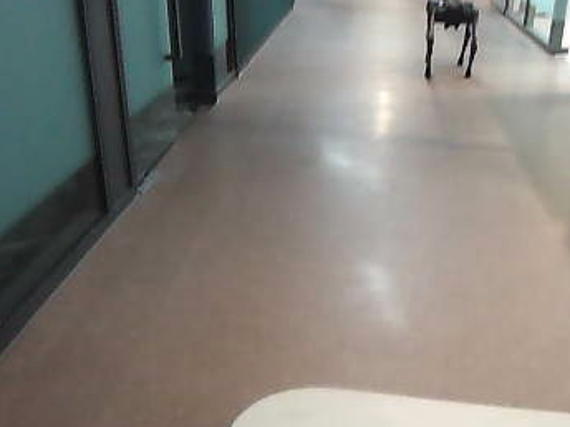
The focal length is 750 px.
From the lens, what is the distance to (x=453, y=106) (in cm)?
446.7

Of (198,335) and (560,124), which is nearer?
(198,335)

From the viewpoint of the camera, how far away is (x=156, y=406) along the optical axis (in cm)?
171.2

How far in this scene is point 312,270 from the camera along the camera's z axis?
238.3 centimetres

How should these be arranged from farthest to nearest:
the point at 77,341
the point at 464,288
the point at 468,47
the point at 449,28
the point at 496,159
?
the point at 449,28, the point at 468,47, the point at 496,159, the point at 464,288, the point at 77,341

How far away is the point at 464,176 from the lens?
327.0 cm

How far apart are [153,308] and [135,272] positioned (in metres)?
0.259

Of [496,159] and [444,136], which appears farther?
[444,136]

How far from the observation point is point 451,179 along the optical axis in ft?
10.566

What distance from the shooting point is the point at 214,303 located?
2.181 meters

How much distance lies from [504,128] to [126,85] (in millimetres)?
2027

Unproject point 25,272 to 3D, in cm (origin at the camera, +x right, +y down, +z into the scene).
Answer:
(-71.4, 16.7, 216.5)

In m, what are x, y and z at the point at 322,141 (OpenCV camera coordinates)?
(0.186, -0.355, 3.756)

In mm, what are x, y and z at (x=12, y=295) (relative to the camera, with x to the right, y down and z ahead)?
(-718, 221, 2069)

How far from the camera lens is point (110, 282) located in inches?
91.14

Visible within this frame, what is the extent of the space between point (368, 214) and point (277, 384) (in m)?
1.181

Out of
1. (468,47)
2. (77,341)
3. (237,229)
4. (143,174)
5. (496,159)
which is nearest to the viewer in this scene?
(77,341)

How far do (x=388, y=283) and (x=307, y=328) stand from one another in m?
0.373

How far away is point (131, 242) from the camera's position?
102.01 inches

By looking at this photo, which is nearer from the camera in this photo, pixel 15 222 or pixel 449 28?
pixel 15 222

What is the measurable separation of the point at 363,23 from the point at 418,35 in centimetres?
60.3

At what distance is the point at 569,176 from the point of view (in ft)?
10.765

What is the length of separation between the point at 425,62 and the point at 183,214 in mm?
3242
